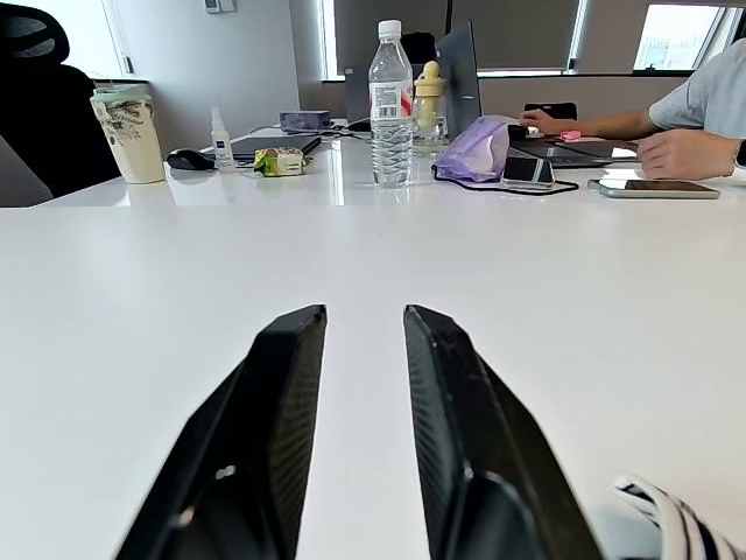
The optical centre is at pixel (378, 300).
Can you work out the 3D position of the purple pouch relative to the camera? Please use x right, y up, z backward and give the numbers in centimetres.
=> [16.4, 23.6, -58.7]
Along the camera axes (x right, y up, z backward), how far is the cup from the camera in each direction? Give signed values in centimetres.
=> [-40.2, 30.1, -55.9]
